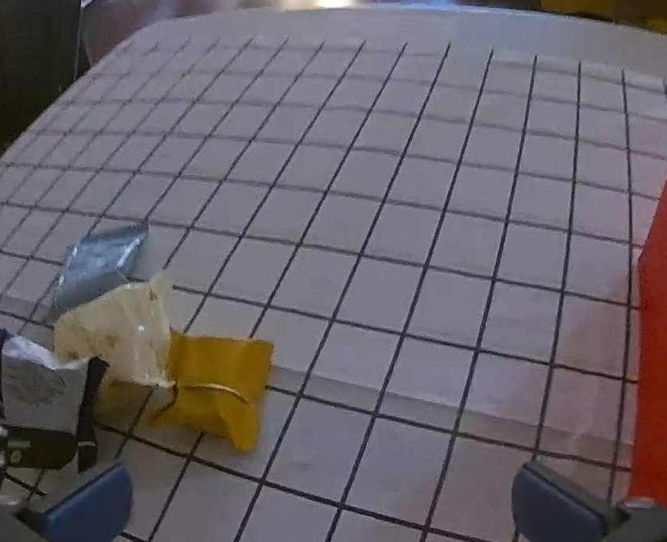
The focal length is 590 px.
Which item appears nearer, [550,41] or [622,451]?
[622,451]

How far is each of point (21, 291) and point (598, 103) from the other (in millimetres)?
446

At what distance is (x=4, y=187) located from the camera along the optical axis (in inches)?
17.99

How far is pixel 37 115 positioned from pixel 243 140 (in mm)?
887

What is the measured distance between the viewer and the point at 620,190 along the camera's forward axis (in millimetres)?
350

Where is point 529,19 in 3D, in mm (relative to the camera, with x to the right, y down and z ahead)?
(190, -251, 519)

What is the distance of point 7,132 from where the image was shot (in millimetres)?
1061

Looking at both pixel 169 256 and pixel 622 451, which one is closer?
pixel 622 451

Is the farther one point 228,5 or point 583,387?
point 228,5

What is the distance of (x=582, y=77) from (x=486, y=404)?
1.031ft

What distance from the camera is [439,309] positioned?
1.008 feet

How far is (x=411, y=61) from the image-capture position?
481 mm

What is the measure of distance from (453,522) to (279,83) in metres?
0.380

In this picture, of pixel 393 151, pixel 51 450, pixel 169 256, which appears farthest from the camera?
pixel 393 151

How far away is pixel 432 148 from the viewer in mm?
397

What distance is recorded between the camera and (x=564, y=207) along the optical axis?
34.5cm

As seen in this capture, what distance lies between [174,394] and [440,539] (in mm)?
141

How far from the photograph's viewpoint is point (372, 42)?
0.513m

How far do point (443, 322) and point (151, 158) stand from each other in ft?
0.875

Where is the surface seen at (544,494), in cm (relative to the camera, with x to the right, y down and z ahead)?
(4.1, 4.2, 10.3)

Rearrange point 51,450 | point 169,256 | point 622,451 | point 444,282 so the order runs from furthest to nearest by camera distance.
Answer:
point 169,256 > point 444,282 > point 622,451 > point 51,450

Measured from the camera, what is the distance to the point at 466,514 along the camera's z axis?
0.232 m

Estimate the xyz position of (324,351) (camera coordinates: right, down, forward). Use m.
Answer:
(-0.005, 0.041, 0.299)
